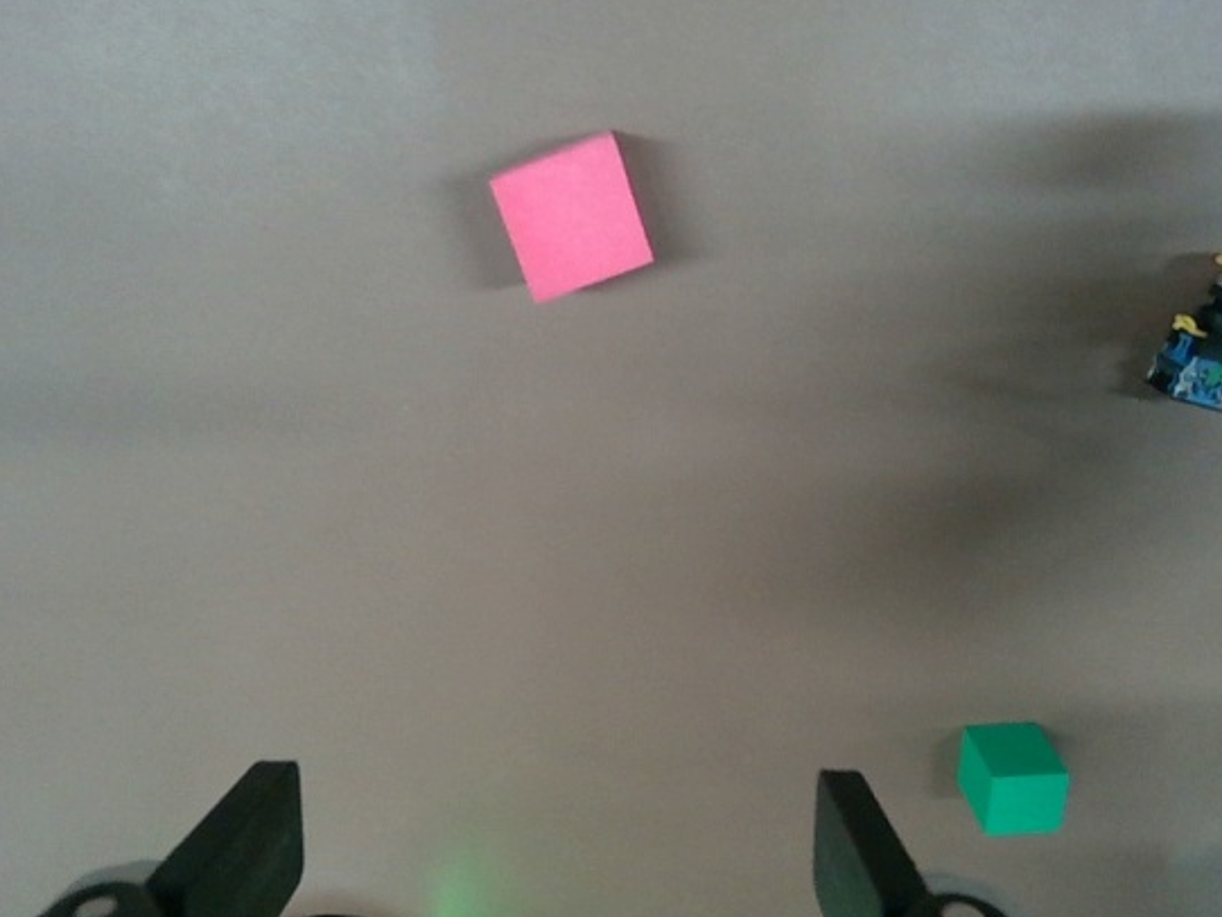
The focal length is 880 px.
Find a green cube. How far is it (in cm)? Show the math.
Pixel: (1010, 771)
Opposite edges: (958, 779), (1069, 779)
Apparent size = 1069 - 958 = 111 px
Physical size ≈ 6.8 cm
Distance from the camera = focal length · physical size / apparent size = 880 · 6.8 / 111 = 53.9 cm
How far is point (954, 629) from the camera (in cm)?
55.8
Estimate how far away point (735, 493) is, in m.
0.517
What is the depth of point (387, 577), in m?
0.537
